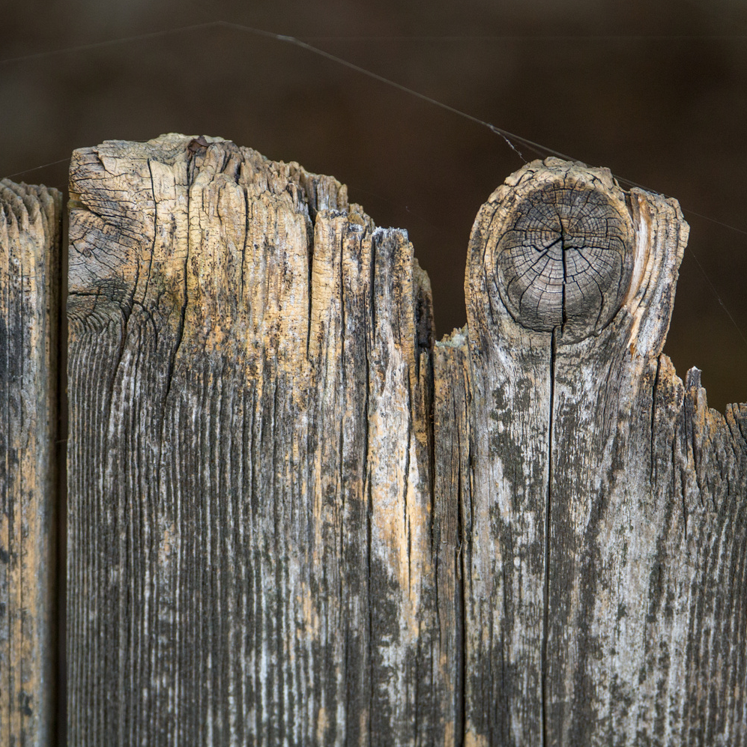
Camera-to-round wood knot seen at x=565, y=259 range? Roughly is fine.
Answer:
Around 0.15 m.
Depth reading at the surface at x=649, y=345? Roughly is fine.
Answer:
Around 0.15 m.
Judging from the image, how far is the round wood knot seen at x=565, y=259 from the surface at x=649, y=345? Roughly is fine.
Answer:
Around 0.02 m.
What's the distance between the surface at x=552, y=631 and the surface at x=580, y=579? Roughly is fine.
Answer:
Around 0.01 m.
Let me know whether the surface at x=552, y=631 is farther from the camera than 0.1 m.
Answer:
Yes.
